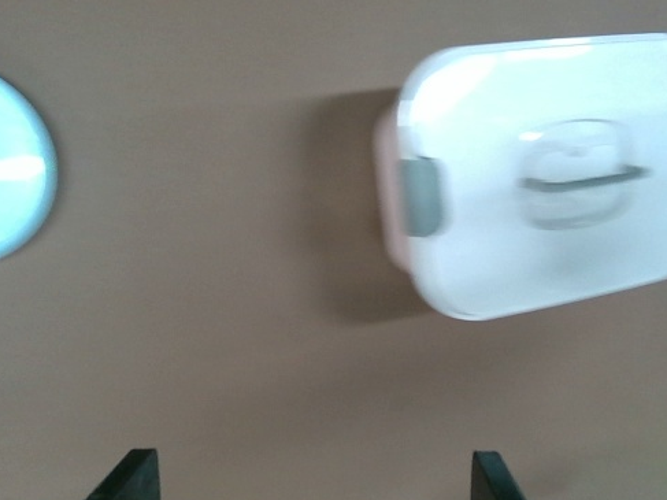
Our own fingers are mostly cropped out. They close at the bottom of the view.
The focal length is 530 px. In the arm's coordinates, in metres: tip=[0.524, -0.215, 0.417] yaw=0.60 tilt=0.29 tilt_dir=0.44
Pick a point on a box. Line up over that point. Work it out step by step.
Box: at (482, 259)
Going straight down, the gripper lands at: (226, 289)
Gap right in the picture: about 0.216 m
Gap up in the picture: about 0.035 m
Picture right, in the arm's axes = (cos(yaw), sin(yaw)) = (cos(0.60), sin(0.60)) = (0.825, 0.565)
Picture up, in the arm's axes = (-sin(yaw), cos(yaw)) = (-0.565, 0.825)
Move = gap right * picture right + gap up * picture up = 0.216 * (0.825, 0.565) + 0.035 * (-0.565, 0.825) = (0.158, 0.151) m
Goal = tip + move = (0.524, -0.215) + (0.158, 0.151) = (0.682, -0.064) m
Length of the move = sqrt(0.158^2 + 0.151^2) = 0.219 m
Lined up to begin with (within 0.02 m)? 0.219 >= 0.02, so no
